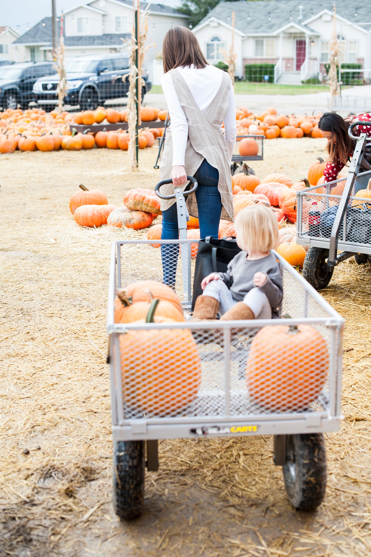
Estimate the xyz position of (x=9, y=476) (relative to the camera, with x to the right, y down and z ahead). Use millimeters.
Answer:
(-749, 844, 2307)

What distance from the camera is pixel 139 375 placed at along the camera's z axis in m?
1.91

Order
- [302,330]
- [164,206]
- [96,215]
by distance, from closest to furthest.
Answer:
[302,330]
[164,206]
[96,215]

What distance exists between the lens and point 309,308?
2479 millimetres

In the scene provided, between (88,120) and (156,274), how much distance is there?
382 inches

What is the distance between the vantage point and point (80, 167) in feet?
34.4

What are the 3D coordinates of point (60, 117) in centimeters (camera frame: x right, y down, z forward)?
(-361, -464, 1558)

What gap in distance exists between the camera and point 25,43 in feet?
183

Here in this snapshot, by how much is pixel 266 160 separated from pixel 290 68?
37.8 metres

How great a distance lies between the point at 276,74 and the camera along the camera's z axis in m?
42.5

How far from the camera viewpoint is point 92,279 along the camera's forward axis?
15.7 ft

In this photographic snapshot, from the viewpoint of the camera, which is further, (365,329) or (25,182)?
(25,182)

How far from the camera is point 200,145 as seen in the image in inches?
135

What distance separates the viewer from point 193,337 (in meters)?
2.10

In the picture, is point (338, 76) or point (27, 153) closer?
point (27, 153)

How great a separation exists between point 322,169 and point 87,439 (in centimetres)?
545

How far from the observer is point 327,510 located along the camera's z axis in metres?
2.07

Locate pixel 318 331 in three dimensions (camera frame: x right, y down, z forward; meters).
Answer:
(0.54, 0.22, 2.20)

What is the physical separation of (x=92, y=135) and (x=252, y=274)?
11.2m

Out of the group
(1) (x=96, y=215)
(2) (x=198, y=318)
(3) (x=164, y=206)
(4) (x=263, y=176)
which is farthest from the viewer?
(4) (x=263, y=176)

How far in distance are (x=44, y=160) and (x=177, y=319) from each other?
9980mm

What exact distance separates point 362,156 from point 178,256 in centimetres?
168

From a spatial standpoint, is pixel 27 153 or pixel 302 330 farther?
pixel 27 153
